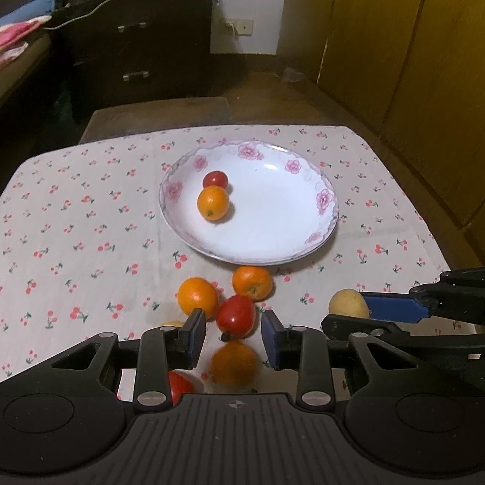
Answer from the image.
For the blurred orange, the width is 0.04 m.
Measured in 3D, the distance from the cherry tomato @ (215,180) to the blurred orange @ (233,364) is 0.19 m.
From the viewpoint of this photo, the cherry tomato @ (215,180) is 0.29 m away.
